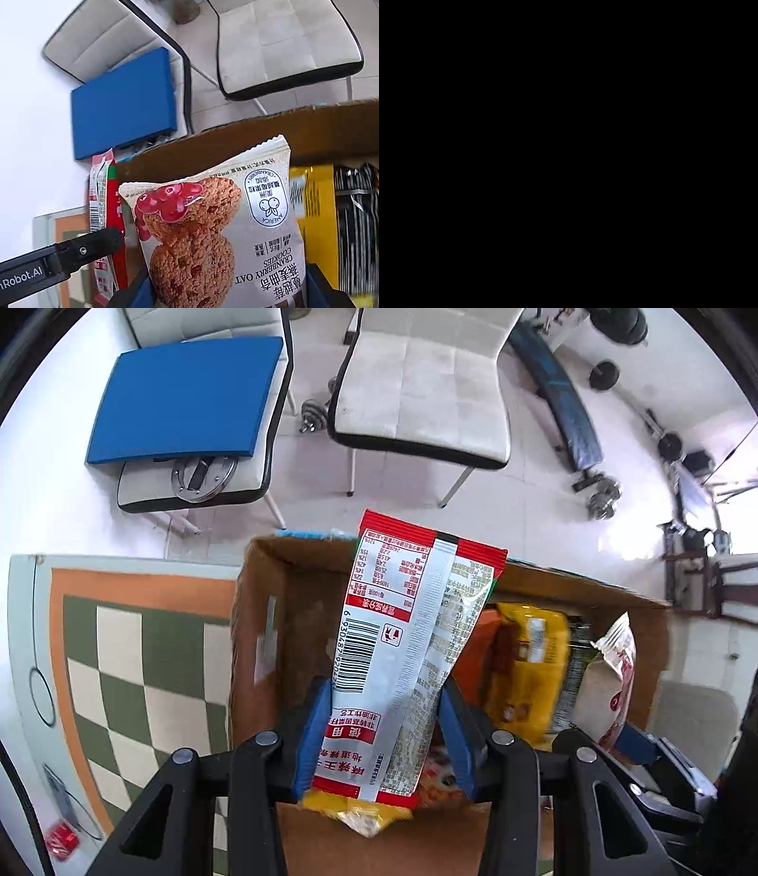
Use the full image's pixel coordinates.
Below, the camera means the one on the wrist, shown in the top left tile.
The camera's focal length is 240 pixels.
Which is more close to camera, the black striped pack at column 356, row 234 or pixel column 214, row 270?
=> pixel column 214, row 270
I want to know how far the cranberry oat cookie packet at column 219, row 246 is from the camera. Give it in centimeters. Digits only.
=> 9.2
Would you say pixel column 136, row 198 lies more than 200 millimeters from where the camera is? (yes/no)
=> no
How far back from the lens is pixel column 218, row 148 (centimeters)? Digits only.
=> 20.2
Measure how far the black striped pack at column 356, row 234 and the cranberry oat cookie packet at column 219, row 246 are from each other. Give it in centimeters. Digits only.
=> 13.6
